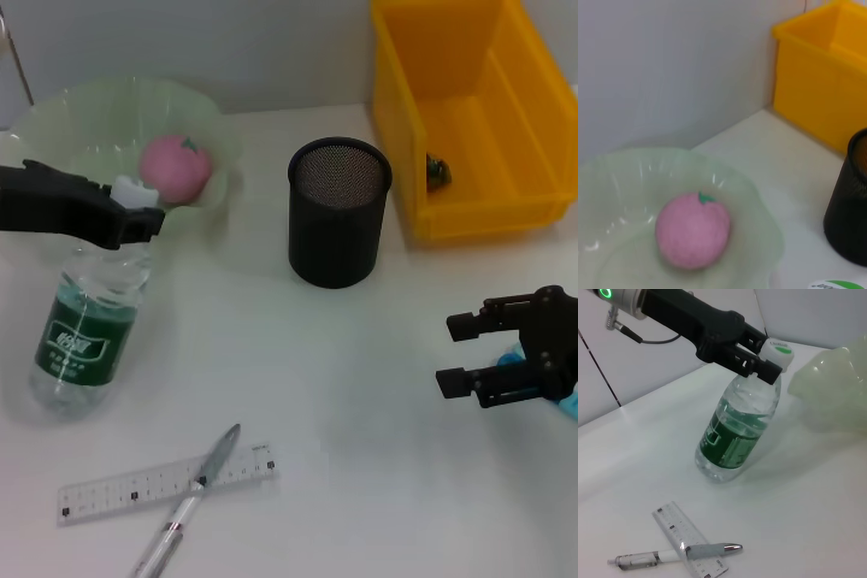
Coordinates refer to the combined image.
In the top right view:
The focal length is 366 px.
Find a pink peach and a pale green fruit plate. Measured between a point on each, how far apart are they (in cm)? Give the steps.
Pink peach: pixel (693, 229), depth ≈ 29.7 cm
Pale green fruit plate: pixel (755, 199), depth ≈ 32.9 cm
Gap across the image ≈ 5.4 cm
Depth gap = 32.9 − 29.7 = 3.2 cm
Total distance = √(gap across the image² + depth gap²) = √(5.4² + 3.2²) = 6.3 cm
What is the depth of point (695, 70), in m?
0.375
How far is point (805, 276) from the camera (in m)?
0.333
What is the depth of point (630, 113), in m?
0.345
